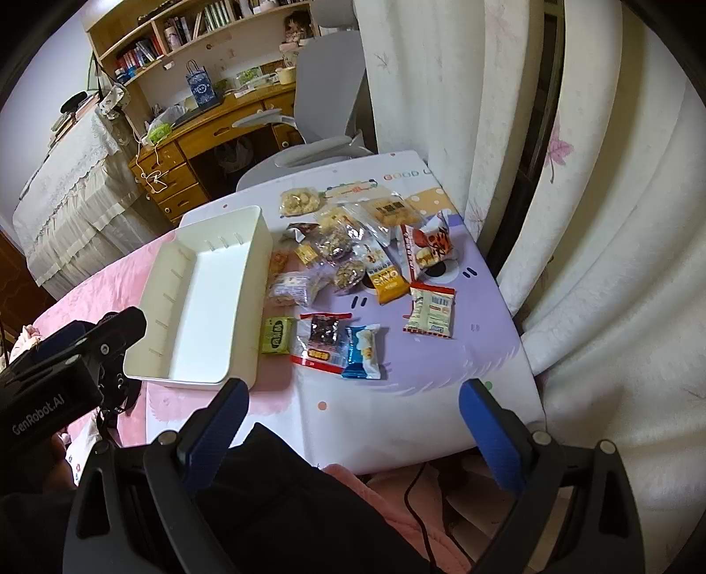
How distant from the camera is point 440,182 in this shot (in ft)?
1.74

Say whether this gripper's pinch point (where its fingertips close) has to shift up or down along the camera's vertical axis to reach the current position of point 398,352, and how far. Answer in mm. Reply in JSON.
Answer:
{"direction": "down", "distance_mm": 31}

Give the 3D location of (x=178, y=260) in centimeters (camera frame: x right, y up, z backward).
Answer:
(-38.7, 9.7, -50.1)

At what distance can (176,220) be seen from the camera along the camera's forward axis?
1371mm

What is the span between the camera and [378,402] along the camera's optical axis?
345 mm

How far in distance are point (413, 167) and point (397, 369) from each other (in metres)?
0.47

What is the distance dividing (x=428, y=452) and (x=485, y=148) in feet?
1.34

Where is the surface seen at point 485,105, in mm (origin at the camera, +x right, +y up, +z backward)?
(162, 246, -239)

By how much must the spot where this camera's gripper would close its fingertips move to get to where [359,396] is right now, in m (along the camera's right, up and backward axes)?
(0.005, -0.087, -0.223)

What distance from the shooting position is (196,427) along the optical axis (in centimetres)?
7.4

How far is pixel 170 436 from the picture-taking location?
0.07 m

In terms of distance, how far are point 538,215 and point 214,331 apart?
20.13 inches

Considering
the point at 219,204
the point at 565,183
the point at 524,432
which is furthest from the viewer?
the point at 219,204

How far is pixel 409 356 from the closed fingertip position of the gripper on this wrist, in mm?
253

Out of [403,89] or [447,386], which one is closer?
[447,386]

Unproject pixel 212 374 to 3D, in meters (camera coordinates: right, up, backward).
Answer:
(-0.234, -0.115, -0.392)

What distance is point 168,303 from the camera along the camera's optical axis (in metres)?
0.46

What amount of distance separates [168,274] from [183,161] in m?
1.05

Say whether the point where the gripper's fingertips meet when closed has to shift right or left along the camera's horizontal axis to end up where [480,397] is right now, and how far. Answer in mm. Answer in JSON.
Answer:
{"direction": "right", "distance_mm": 48}

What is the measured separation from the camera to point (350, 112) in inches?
26.74

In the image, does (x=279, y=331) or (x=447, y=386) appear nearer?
(x=447, y=386)

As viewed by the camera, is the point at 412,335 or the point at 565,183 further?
the point at 412,335

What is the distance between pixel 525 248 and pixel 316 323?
0.30 m

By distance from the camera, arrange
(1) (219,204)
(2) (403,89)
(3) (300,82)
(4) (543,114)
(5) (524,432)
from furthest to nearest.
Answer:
(3) (300,82)
(1) (219,204)
(2) (403,89)
(4) (543,114)
(5) (524,432)

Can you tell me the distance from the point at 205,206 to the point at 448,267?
635 millimetres

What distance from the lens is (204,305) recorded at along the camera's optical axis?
0.46 meters

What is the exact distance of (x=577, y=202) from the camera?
182 millimetres
